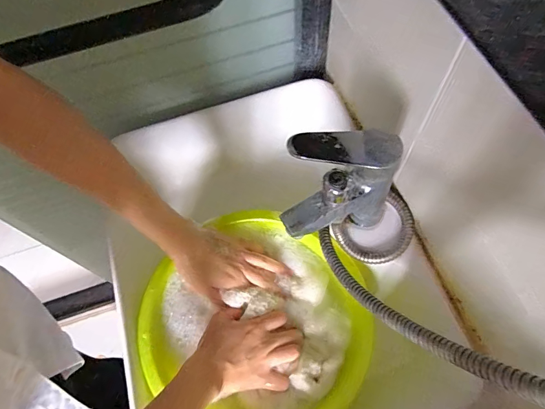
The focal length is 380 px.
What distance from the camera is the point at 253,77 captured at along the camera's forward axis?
23.14 inches

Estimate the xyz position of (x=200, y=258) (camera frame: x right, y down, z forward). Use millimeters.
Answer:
(-86, 64, 456)

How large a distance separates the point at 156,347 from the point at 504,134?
0.424 m

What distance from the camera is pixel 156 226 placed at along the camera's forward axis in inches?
16.76

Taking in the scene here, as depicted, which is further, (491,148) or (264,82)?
(264,82)

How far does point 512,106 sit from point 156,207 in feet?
1.116

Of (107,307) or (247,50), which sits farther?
(107,307)

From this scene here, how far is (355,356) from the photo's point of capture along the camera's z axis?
1.473ft

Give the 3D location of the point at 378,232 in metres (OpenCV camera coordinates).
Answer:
(0.129, 0.034, 0.472)

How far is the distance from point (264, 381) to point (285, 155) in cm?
32.5

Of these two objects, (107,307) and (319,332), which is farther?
(107,307)

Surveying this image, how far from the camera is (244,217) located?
515 mm

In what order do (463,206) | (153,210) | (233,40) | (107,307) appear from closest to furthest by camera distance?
(463,206) < (153,210) < (233,40) < (107,307)

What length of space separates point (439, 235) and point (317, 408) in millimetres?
233

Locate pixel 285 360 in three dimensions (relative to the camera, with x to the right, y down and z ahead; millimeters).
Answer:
(15, 179, 441)

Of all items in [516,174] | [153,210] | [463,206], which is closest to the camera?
[516,174]

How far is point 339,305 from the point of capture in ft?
1.607

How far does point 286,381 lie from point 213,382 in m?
0.094

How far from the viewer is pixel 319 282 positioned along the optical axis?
499mm

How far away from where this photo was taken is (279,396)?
1.423ft

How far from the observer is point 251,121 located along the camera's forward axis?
1.917 feet

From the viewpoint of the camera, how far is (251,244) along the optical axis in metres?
0.509

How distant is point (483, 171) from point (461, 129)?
0.043 m
